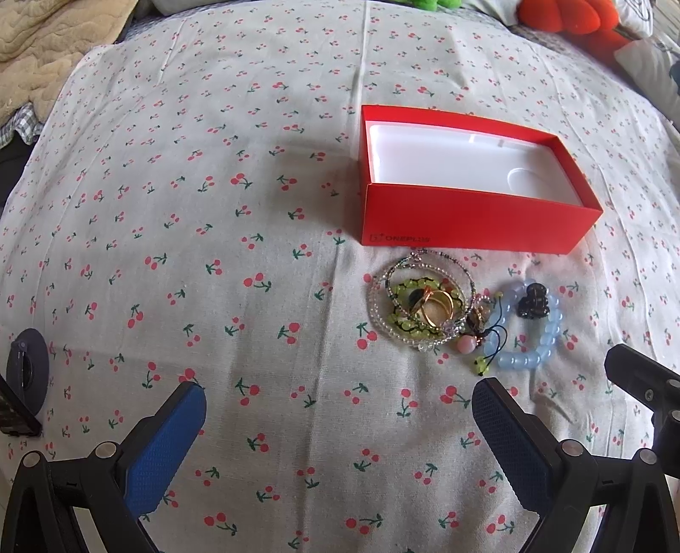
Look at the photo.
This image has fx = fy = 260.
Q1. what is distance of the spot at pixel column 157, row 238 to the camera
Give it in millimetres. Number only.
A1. 207

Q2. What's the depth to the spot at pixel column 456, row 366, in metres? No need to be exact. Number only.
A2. 0.18

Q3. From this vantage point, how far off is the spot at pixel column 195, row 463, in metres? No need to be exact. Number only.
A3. 0.14

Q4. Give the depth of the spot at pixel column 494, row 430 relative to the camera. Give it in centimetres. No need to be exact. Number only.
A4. 8

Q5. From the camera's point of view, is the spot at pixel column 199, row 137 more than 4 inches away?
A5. Yes.

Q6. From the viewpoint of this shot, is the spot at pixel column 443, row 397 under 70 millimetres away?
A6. No.

